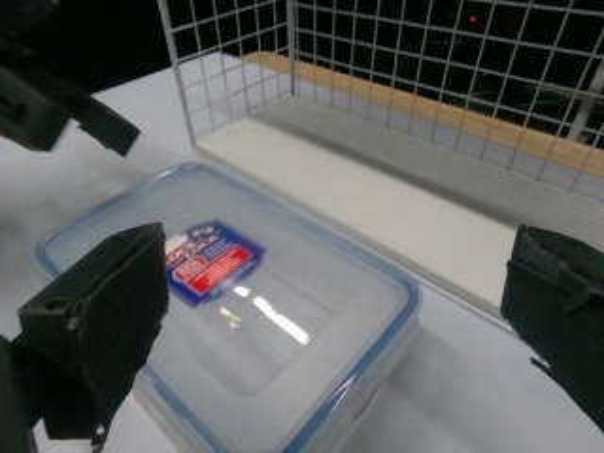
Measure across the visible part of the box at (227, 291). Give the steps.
True size: about 12.9 cm
Endpoints: (144, 402), (291, 208)
Apparent size = sqrt((291 - 144)^2 + (402 - 208)^2) = 243 px
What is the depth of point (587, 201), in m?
0.34
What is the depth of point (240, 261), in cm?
21.2
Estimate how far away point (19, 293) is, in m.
0.29
